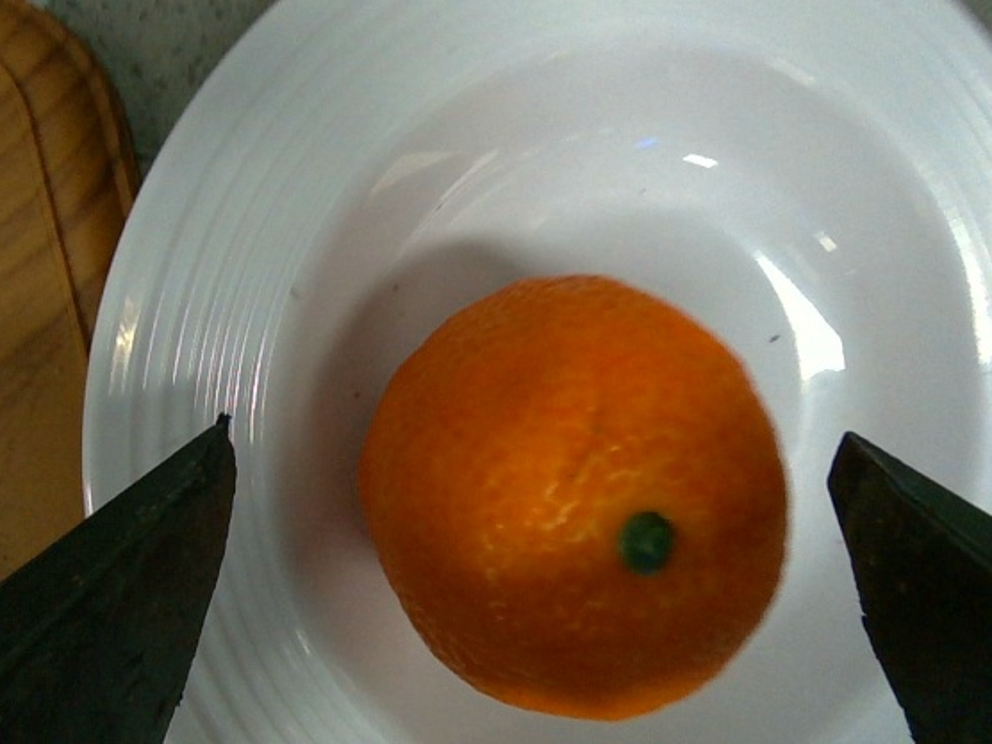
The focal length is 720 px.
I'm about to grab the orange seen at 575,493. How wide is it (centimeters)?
6.1 cm
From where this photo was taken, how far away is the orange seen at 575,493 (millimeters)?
92 mm
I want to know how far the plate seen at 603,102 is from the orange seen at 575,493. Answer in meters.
0.090 m
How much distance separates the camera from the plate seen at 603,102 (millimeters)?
149 mm
